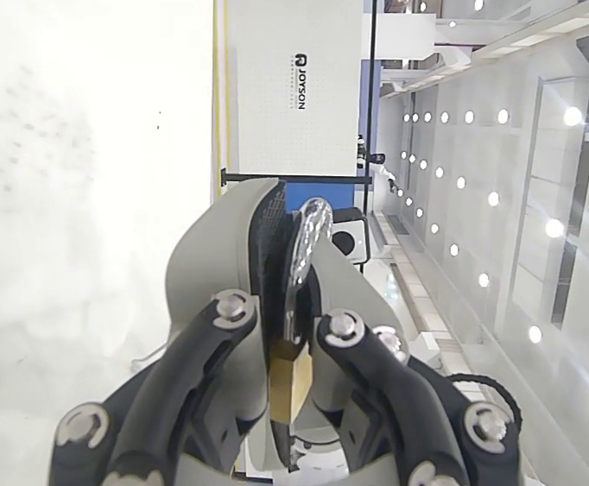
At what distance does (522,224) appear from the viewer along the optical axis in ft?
16.784

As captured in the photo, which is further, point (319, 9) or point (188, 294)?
point (319, 9)

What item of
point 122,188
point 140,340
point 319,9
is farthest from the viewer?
point 319,9

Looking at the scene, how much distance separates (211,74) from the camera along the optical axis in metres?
0.620

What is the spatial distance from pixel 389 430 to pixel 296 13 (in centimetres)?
299.8

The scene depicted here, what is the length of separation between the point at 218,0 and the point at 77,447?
310.1 cm

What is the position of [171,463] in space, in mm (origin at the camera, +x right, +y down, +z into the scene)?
(-20, 35, 67)

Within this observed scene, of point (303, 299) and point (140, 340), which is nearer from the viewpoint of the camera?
point (303, 299)

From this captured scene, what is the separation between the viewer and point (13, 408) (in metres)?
0.264

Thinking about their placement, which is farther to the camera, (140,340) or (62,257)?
(140,340)

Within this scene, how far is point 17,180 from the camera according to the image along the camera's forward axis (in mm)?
245

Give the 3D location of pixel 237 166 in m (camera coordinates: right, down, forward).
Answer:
(-0.422, -0.574, 3.069)

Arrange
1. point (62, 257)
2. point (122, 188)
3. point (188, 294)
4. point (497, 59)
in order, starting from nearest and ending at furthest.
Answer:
point (188, 294)
point (62, 257)
point (122, 188)
point (497, 59)

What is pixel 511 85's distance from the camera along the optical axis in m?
5.159

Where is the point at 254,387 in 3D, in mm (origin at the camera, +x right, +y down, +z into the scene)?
(-10, 34, 100)

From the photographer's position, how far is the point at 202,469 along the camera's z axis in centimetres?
6.8

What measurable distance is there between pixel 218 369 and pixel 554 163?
5.500m

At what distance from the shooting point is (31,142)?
9.95 inches

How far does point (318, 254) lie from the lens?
12.1cm

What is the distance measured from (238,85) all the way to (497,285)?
4.600 meters

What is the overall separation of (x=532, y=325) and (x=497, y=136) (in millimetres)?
2519

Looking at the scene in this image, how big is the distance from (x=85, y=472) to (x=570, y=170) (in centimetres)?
536.3

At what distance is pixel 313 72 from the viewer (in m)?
2.761
